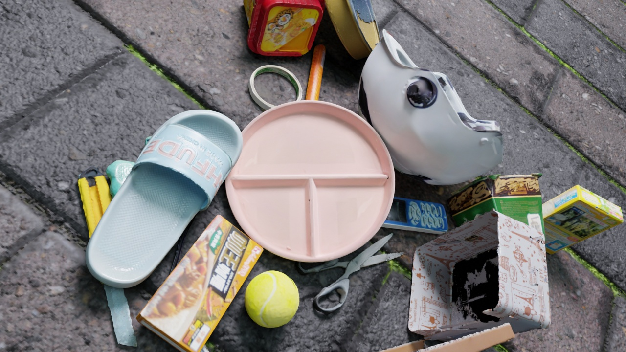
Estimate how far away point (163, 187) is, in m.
0.48
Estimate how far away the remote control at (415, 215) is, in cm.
69.2
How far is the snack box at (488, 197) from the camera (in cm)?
70.2
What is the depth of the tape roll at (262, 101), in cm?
71.3
